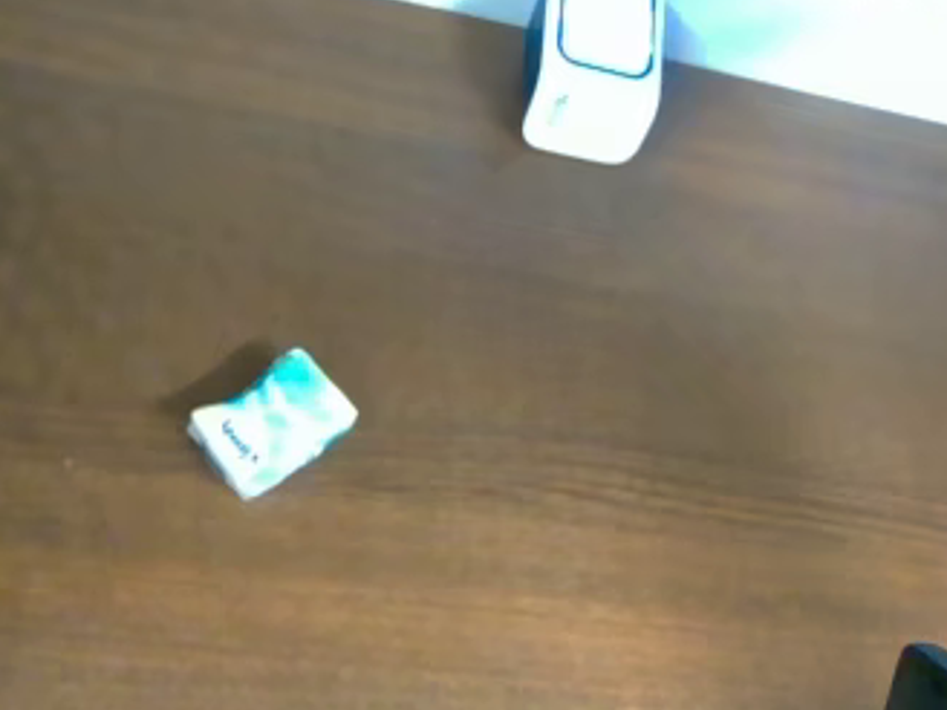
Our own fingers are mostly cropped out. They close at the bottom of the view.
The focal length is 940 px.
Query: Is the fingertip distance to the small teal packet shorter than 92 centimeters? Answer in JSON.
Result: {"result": true}
